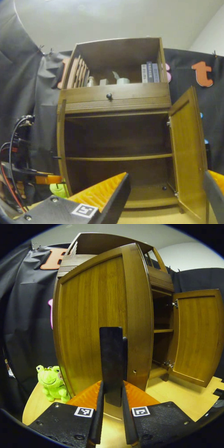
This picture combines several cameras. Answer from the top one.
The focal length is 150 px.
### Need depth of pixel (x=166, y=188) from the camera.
71.9 centimeters

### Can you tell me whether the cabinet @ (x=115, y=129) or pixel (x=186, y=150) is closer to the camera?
pixel (x=186, y=150)

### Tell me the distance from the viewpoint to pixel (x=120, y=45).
91.3 centimeters

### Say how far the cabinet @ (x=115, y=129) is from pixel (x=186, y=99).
62.1 centimeters

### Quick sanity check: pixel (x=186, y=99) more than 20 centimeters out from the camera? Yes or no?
yes

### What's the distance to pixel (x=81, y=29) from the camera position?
227.0 centimeters

